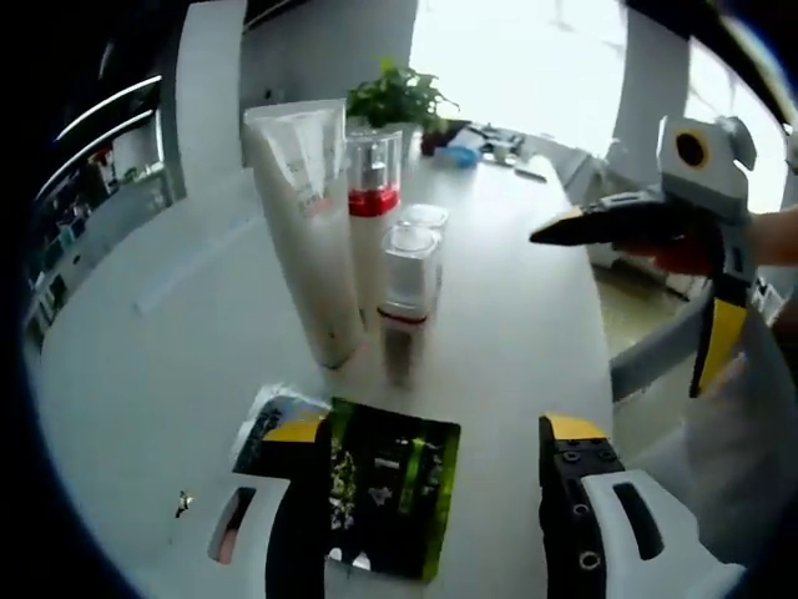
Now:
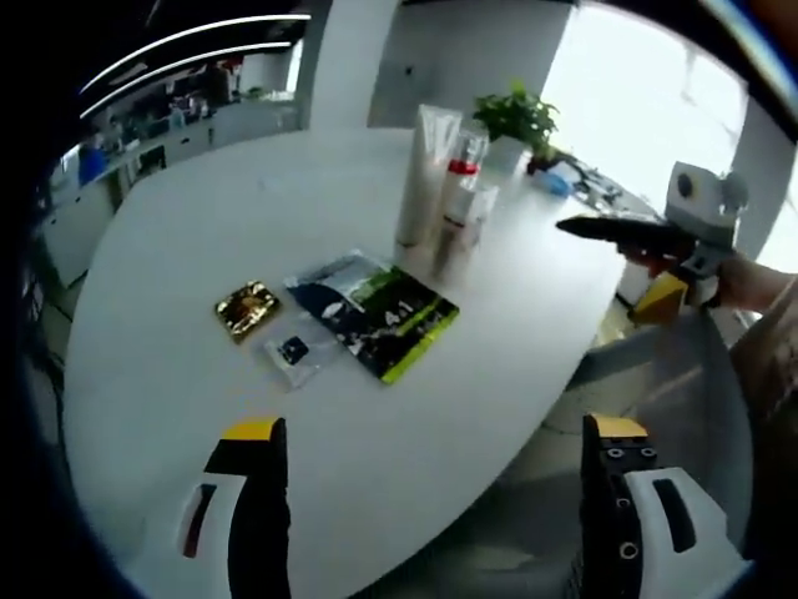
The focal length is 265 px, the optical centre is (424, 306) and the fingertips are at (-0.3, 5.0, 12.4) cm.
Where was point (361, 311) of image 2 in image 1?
[336, 504]
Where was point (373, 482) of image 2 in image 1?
out of view
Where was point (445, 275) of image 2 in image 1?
[412, 378]
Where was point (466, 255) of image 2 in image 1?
[428, 338]
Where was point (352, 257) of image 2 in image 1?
[271, 405]
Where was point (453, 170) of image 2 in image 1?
[359, 212]
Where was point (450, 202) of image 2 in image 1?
[382, 284]
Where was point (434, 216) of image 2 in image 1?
[358, 299]
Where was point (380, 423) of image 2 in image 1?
out of view
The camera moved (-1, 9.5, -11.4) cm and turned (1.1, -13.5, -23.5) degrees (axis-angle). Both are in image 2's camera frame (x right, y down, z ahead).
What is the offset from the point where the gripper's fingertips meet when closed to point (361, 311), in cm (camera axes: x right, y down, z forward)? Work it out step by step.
Same point in image 1: (336, 504)
Lens distortion: too large to triangulate
Depth: about 25.3 cm
Right of the camera: about -6.2 cm
Down from the camera: about 0.4 cm
Offset = (right, down, depth) - fingertips = (-6.2, 0.4, 25.3) - (-0.3, 5.0, 12.4) = (-5.9, -4.6, 12.9) cm
Between the fingers? no
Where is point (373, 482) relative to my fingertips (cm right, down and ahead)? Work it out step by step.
Same point in image 1: out of view, so can't triangulate
Depth: about 15.2 cm
Right of the camera: about -3.6 cm
Down from the camera: about 12.1 cm
Offset = (right, down, depth) - fingertips = (-3.6, 12.1, 15.2) - (-0.3, 5.0, 12.4) = (-3.3, 7.1, 2.8) cm
Between the fingers? no
